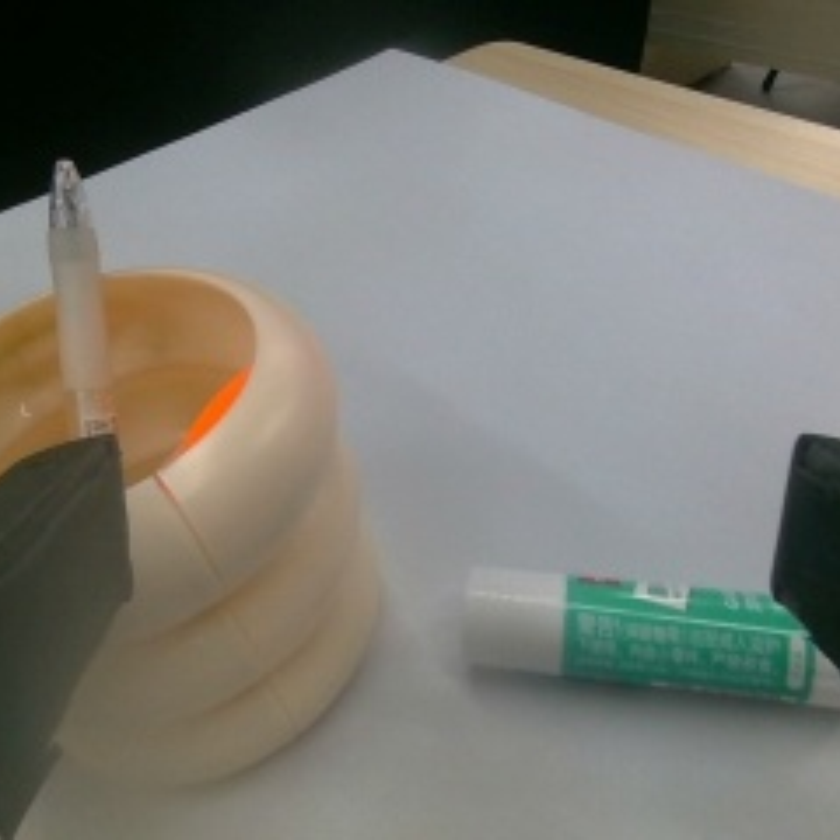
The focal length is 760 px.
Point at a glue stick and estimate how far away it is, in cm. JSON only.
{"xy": [582, 628], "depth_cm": 18.5}
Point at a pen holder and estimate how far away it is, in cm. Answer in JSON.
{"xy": [232, 649], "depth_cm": 15.8}
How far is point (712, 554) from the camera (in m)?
0.220
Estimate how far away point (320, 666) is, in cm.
18.6
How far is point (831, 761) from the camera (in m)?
0.176
